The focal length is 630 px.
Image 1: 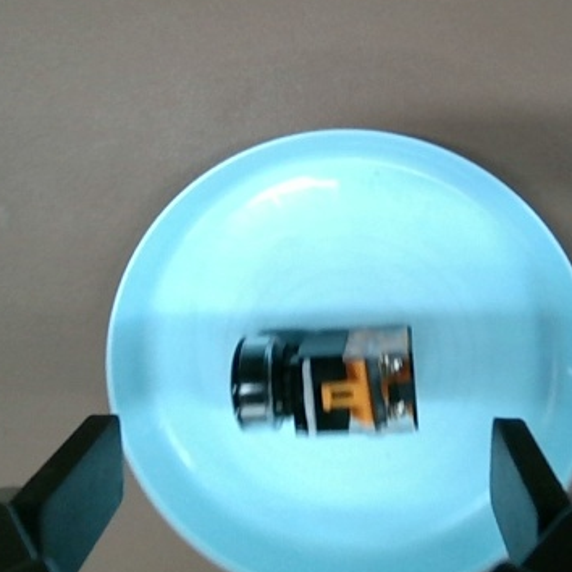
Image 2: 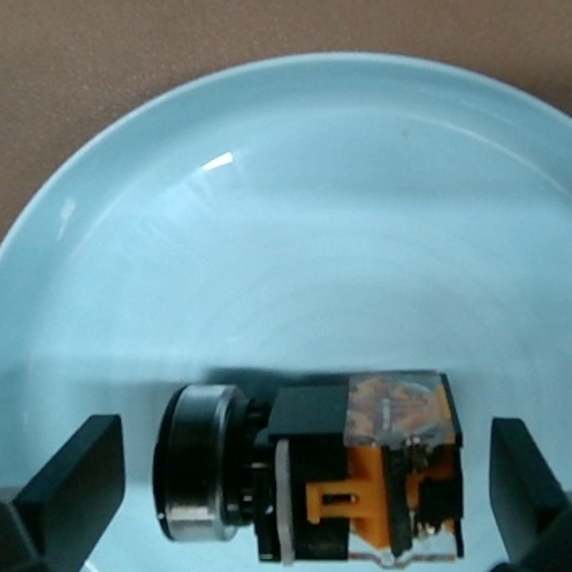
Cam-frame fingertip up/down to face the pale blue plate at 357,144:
Up.
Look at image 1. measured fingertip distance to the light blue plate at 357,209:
0.100 m.
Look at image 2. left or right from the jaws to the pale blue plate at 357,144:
Right.
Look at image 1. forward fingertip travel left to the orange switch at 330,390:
0.054 m.
